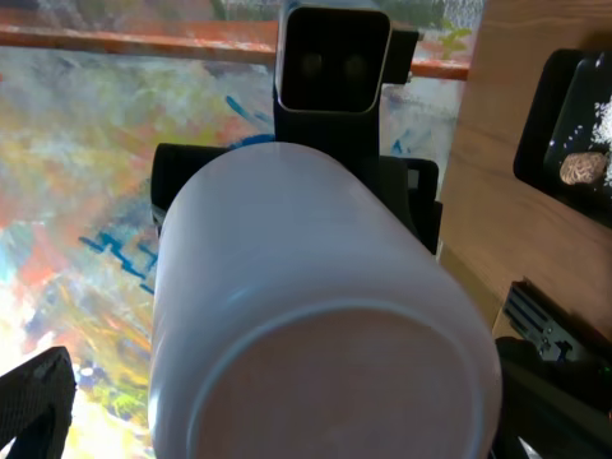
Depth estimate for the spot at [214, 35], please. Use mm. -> 837
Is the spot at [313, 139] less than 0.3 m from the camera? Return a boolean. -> True
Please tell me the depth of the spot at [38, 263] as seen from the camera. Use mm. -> 989
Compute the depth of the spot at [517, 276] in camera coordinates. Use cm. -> 72.9
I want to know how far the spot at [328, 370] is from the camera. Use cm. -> 6.2
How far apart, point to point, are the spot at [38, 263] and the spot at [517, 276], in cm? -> 106.5
